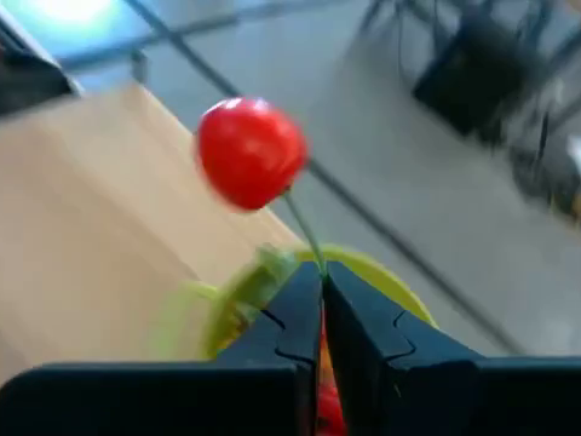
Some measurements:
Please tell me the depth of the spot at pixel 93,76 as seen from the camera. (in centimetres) Roughly 168.9cm
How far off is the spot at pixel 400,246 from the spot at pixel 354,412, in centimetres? Roughly 180.8cm
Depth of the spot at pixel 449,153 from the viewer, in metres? Roughly 2.379m
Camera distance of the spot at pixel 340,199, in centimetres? Roughly 184.1cm
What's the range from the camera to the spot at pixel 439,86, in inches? Roughly 95.6in
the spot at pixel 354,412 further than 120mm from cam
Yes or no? No
